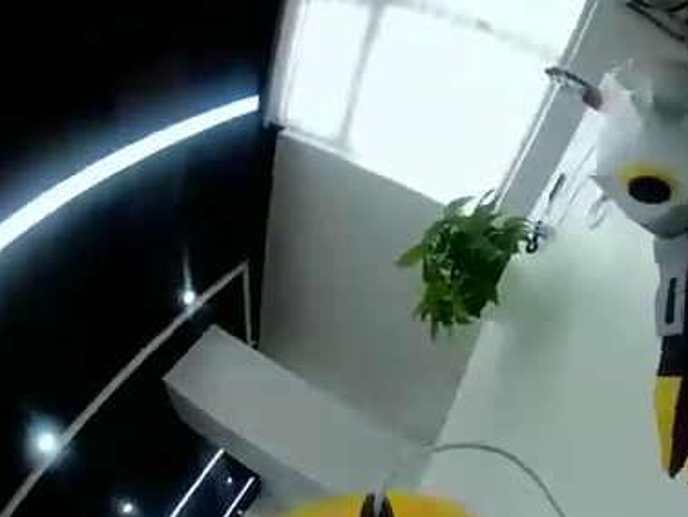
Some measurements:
What depth would a depth sensor at the camera report for the point at [311, 59], in m? Number only.
2.43
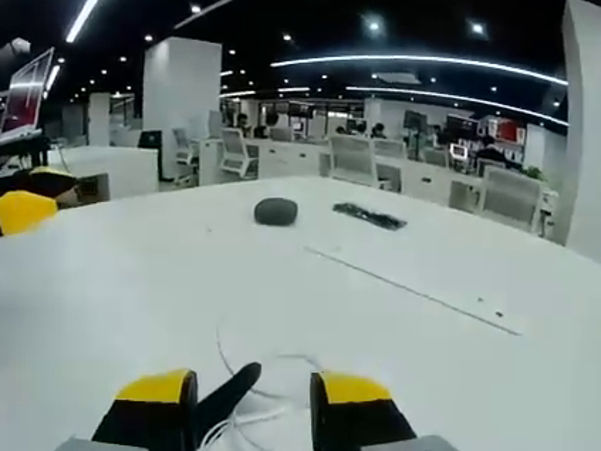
What depth would a depth sensor at the camera report for the point at [321, 117], in m? Number only.
5.10
